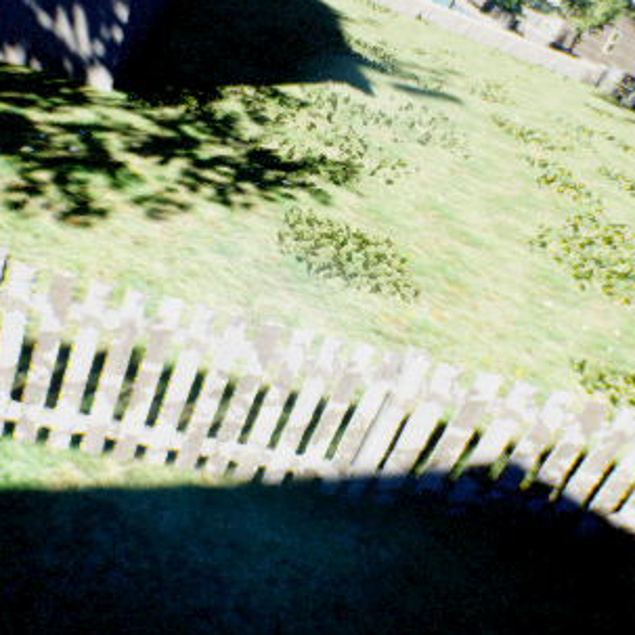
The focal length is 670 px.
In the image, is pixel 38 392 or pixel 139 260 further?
pixel 139 260

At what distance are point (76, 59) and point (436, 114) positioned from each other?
28.3 ft

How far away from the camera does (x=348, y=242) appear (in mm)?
8160

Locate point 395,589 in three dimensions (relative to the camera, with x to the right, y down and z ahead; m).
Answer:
(0.49, 1.64, 4.54)

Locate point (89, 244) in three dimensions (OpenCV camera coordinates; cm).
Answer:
(-211, -72, 628)

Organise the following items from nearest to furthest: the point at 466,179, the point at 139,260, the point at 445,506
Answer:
the point at 445,506 → the point at 139,260 → the point at 466,179

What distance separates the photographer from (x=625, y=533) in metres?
5.39

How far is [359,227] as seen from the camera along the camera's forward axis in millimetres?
8600

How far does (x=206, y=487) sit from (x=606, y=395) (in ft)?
15.4

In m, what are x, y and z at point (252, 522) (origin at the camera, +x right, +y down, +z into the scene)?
(-0.40, 1.24, 4.55)

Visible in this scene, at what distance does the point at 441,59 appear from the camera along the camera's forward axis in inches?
866

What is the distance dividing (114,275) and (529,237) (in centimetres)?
687

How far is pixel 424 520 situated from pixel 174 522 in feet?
5.79

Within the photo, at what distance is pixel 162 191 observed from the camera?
24.8 feet

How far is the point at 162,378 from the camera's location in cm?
526

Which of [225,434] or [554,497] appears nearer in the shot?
[225,434]

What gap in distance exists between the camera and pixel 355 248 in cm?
808

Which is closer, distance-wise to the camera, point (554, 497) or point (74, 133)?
point (554, 497)

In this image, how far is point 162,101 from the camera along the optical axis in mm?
9671

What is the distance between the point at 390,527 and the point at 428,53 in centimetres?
2058

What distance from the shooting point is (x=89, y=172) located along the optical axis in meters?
7.31

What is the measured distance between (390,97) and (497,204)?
4791mm

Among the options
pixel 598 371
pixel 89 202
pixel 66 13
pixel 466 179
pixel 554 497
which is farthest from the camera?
pixel 466 179
